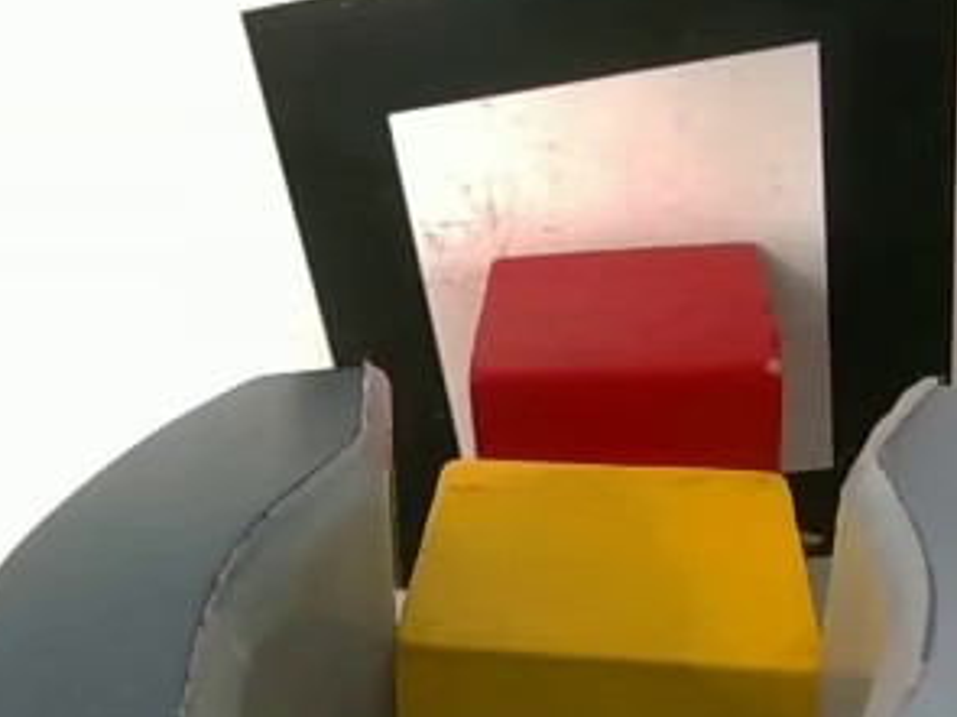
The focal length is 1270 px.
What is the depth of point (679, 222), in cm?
19.1
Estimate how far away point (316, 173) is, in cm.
19.6
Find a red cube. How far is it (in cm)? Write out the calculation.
Position in the image: (634, 352)
Edges: (475, 356), (776, 356)
Size in the image = 776 - 475 = 301 px
Real size ≈ 3.9 cm
Distance from the camera = focal length × real size / size in the image = 1270 × 3.9 / 301 = 16.5 cm
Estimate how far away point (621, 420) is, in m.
0.166
